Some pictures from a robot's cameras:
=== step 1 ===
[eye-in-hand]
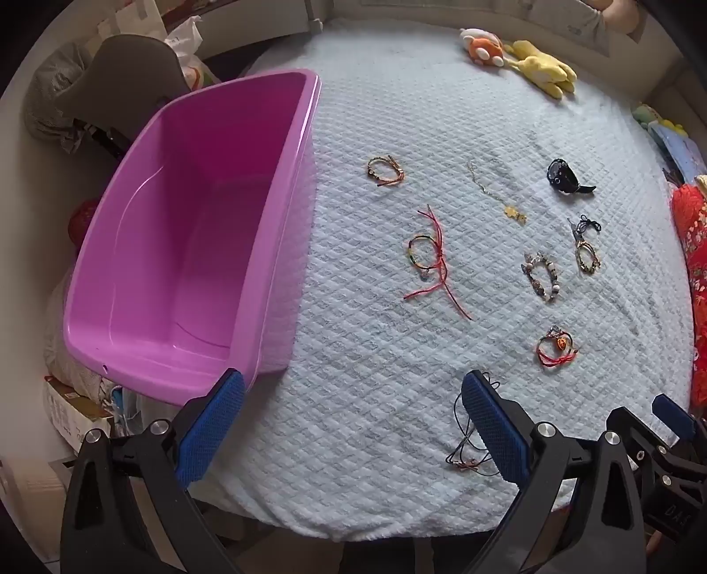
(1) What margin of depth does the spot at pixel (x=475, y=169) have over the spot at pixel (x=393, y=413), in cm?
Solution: about 9.7 centimetres
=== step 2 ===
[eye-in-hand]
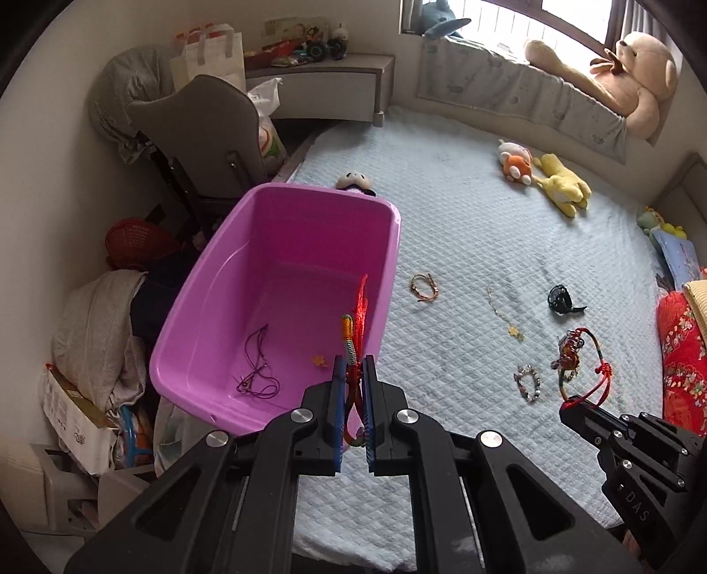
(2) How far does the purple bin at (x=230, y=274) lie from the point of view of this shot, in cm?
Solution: about 39.3 centimetres
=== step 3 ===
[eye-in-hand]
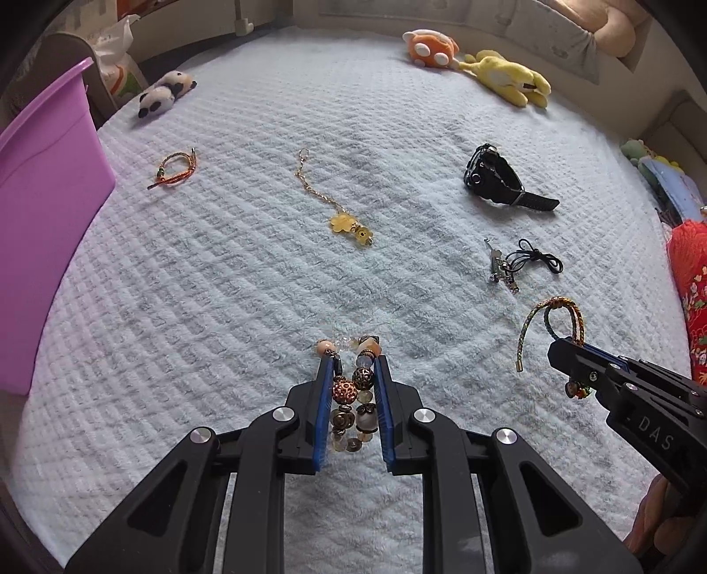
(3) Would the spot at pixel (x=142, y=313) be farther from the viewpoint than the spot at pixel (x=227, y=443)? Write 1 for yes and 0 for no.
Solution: 1
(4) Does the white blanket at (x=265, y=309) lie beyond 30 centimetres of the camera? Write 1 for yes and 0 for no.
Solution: 0
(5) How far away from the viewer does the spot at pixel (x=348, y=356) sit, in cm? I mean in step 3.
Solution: about 16.6 centimetres
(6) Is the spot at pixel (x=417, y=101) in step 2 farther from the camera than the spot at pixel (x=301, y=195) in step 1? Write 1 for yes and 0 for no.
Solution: 1
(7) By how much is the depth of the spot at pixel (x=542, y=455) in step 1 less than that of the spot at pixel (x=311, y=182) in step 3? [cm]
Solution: 18.2 centimetres
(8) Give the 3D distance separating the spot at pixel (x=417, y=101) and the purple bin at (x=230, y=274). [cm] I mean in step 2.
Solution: about 114.8 centimetres
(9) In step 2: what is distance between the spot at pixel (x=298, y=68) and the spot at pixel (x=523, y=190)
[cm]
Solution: about 84.8 centimetres
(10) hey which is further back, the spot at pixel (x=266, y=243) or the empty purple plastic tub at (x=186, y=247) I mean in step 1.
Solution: the empty purple plastic tub at (x=186, y=247)
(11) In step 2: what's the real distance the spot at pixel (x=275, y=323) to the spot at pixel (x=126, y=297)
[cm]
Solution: about 57.3 centimetres
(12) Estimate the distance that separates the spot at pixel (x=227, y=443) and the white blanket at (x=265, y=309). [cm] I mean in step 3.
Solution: about 11.6 centimetres
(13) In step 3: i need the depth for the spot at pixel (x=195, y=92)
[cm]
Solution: about 33.5 centimetres
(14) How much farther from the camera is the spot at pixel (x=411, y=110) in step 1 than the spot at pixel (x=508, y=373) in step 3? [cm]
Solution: 26.9 centimetres
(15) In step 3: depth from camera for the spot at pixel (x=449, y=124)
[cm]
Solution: about 31.1 centimetres
